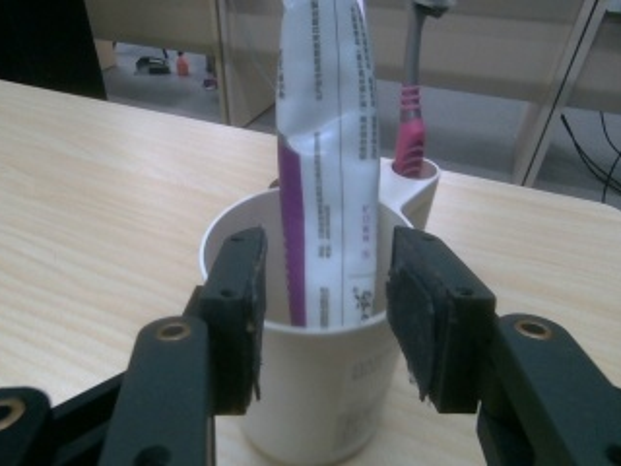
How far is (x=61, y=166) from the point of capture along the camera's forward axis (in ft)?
1.227

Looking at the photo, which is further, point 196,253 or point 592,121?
point 592,121

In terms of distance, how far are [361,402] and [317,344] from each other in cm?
4.3

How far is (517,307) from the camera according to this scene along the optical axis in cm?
24.8

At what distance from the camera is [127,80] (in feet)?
7.947

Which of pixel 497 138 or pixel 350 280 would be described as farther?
pixel 497 138

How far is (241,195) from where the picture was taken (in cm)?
33.7

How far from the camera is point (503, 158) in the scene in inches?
68.16

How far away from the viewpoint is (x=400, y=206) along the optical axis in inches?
6.30

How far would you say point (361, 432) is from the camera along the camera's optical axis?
0.168 metres

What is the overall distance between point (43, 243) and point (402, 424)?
0.261 m

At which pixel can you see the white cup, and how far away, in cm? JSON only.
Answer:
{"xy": [307, 408], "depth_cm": 13.8}

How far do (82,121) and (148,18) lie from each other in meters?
1.541

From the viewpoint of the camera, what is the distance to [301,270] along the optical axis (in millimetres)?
122

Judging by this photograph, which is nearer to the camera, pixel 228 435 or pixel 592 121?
pixel 228 435

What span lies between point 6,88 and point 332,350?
620 millimetres

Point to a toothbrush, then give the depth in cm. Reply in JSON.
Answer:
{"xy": [410, 125], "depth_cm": 17.0}

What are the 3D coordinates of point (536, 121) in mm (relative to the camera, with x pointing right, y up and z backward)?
(724, 358, -1382)

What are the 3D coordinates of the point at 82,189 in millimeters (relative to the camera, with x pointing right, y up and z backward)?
(-192, 37, -345)
